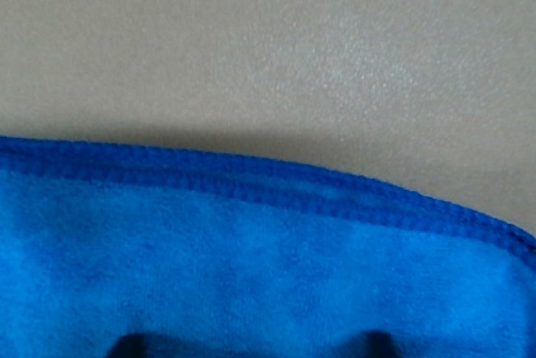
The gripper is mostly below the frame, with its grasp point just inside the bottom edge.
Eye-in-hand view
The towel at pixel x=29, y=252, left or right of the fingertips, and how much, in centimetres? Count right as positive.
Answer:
-6.4
